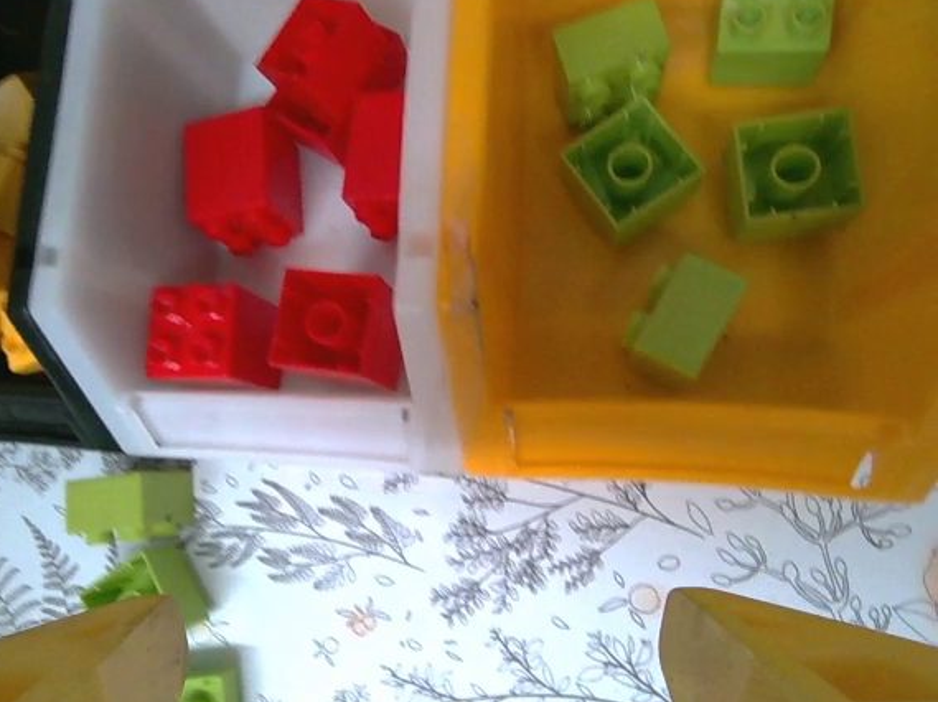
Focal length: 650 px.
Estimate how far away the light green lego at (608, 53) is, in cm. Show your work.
Physical size ≈ 2.8 cm
Edge pixels: (594, 15), (627, 103)
Apparent size = √((627 - 594)² + (103 - 15)²) = 94 px
Depth = focal length · physical size / apparent size = 650 · 2.8 / 94 = 19.4 cm
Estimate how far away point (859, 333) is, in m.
0.182
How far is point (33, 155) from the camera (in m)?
0.194
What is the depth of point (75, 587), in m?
0.259
